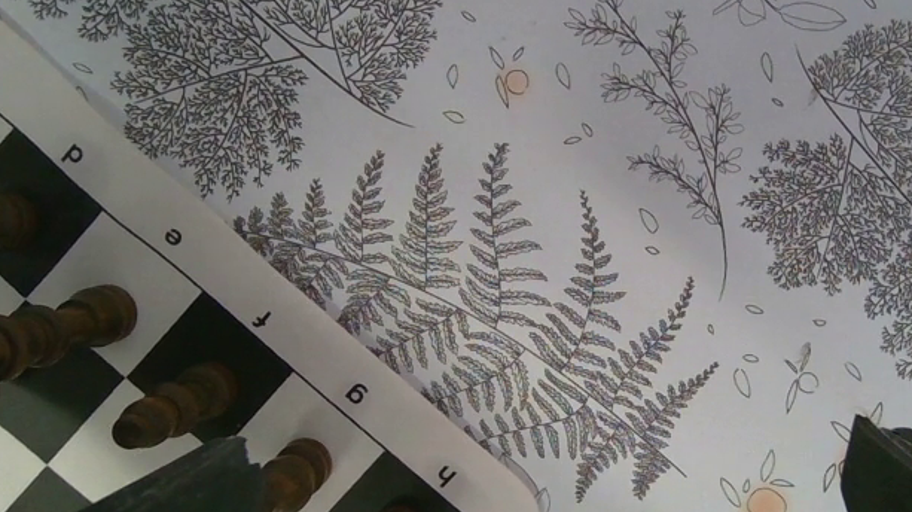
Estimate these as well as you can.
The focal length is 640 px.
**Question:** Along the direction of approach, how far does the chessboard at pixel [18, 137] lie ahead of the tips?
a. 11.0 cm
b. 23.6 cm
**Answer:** a

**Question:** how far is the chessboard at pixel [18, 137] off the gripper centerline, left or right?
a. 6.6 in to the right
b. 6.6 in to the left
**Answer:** b

